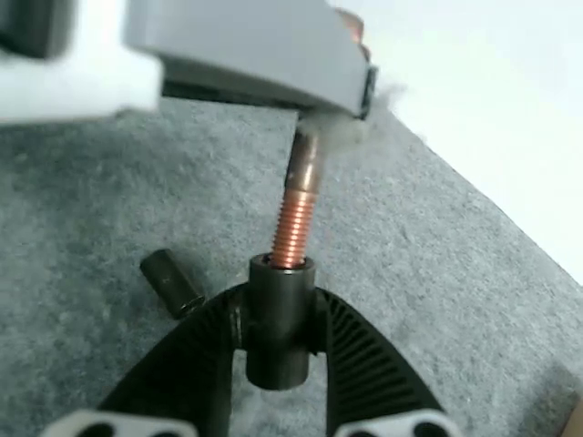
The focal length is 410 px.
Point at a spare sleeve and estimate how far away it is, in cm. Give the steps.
Pixel: (170, 283)
Edges: (157, 292), (183, 274)
Size in the image = sqrt((183 - 157)^2 + (292 - 274)^2) = 32 px
Physical size: about 1.5 cm
Depth = focal length * physical size / size in the image = 410 * 1.5 / 32 = 19.2 cm
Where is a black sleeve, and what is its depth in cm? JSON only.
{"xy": [277, 341], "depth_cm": 11.3}
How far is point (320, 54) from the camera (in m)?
0.077
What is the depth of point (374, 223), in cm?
33.0
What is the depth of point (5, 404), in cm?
15.5
